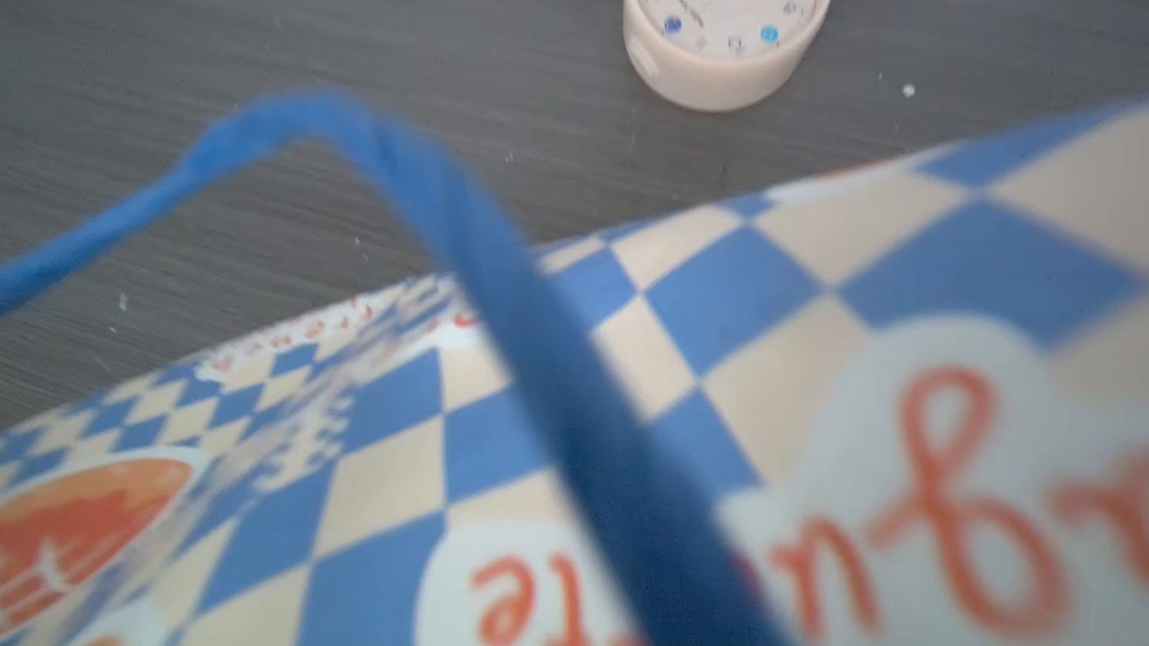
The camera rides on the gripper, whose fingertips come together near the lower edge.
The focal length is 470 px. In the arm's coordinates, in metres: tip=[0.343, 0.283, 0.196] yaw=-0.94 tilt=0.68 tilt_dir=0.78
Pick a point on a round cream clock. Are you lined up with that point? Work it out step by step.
Round cream clock: at (724, 13)
Spot straight below the gripper: (602, 522)
Gap right in the picture ≈ 0.081 m
Gap up in the picture ≈ 0.284 m
Picture right, in the arm's axes = (cos(yaw), sin(yaw)) = (cos(-0.94), sin(-0.94)) = (0.590, -0.808)
Picture up, in the arm's axes = (-sin(yaw), cos(yaw)) = (0.808, 0.590)
Move = gap right × picture right + gap up × picture up = 0.081 × (0.590, -0.808) + 0.284 × (0.808, 0.590) = (0.277, 0.102) m
Target = tip + move = (0.343, 0.283) + (0.277, 0.102) = (0.620, 0.385) m
Length of the move = √(0.277² + 0.102²) = 0.295 m
Lined up (within 0.02 m)? 0.295 ≥ 0.02, so no
